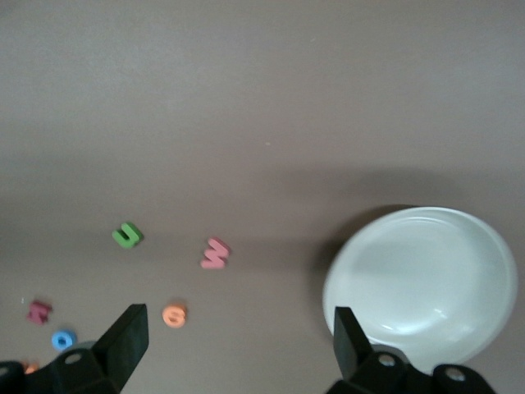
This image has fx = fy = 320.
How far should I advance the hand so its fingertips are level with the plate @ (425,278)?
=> 7.1 in
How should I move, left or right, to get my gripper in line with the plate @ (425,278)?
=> right
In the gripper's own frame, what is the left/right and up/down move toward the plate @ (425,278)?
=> 7.6 in right / 2.0 in down
